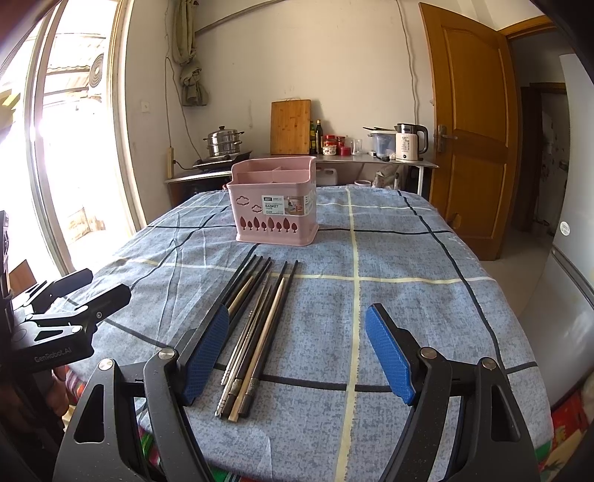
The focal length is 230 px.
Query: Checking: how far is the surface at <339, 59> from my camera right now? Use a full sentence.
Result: The scene depth at the surface at <339, 59> is 125.0 cm.
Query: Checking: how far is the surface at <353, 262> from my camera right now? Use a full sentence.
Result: The surface at <353, 262> is at a depth of 33.0 cm.
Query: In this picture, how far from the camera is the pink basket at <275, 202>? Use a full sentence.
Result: As far as I can tell, the pink basket at <275, 202> is 36.8 cm from the camera.
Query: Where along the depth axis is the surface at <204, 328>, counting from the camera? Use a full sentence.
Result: The surface at <204, 328> lies at roughly 8.7 cm from the camera.
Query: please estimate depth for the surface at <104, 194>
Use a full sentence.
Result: The camera sees the surface at <104, 194> at a depth of 125.5 cm.
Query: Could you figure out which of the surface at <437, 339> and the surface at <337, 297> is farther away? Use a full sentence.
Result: Between the surface at <437, 339> and the surface at <337, 297>, the one lying at greater depth is the surface at <337, 297>.
